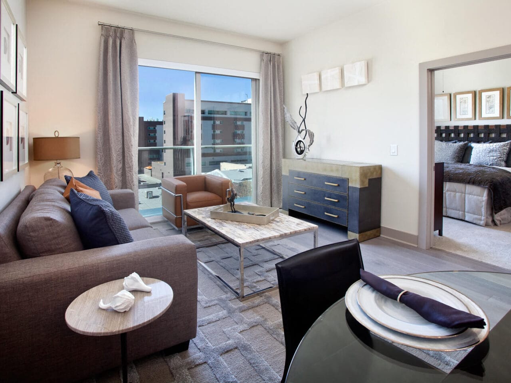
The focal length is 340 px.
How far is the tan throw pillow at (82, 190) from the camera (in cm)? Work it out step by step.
Endpoints: (69, 181), (101, 199)
Real size ≈ 29.6 cm
Apparent size = √((101 - 69)² + (199 - 181)²) = 37 px
Distance from the camera = focal length × real size / apparent size = 340 × 29.6 / 37 = 272.0 cm
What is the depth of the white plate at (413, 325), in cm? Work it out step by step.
Endpoints: (345, 293), (489, 332)
Real size ≈ 37.6 cm
Apparent size = √((489 - 345)² + (332 - 293)²) = 149 px
Distance from the camera = focal length × real size / apparent size = 340 × 37.6 / 149 = 85.8 cm
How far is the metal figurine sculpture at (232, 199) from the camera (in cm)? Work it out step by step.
Endpoints: (232, 187), (231, 212)
Real size ≈ 23.1 cm
Apparent size = √((232 - 231)² + (212 - 187)²) = 25 px
Distance from the camera = focal length × real size / apparent size = 340 × 23.1 / 25 = 314.2 cm
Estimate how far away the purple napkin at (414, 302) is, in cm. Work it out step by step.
Endpoints: (360, 277), (484, 328)
Real size ≈ 36.5 cm
Apparent size = √((484 - 360)² + (328 - 277)²) = 134 px
Distance from the camera = focal length × real size / apparent size = 340 × 36.5 / 134 = 92.6 cm
